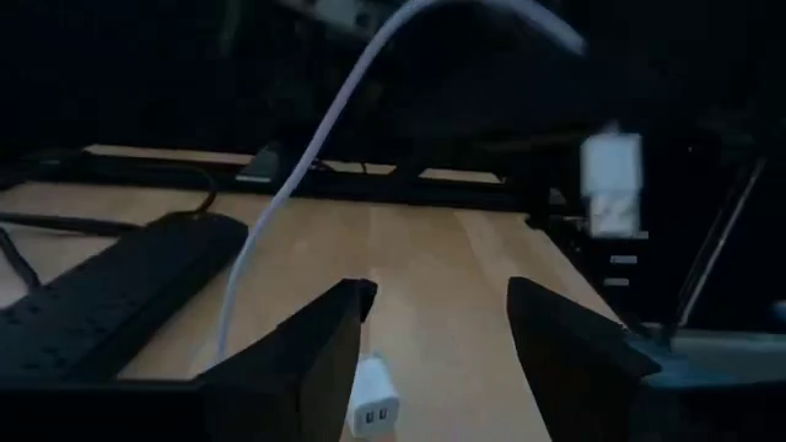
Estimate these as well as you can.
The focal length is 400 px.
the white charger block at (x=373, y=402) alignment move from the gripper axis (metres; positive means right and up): [-0.024, -0.129]
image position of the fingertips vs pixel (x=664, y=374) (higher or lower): higher
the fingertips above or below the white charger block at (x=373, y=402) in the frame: above
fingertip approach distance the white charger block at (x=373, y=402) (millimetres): 94
